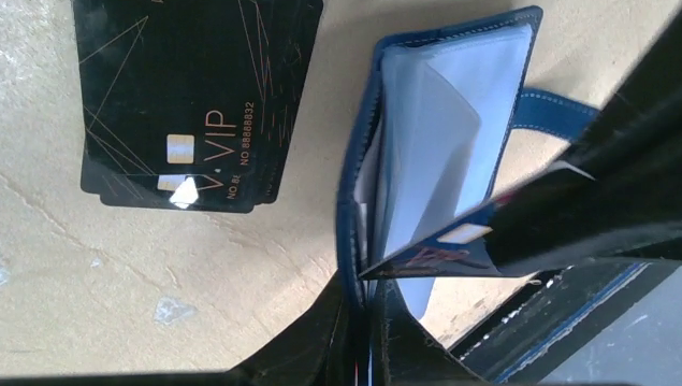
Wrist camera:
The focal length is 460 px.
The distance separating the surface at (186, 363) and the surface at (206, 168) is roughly 121 millimetres.
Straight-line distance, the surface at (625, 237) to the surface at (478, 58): 108 millimetres.
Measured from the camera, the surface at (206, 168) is 173 millimetres away.
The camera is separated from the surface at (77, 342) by 212 millimetres.
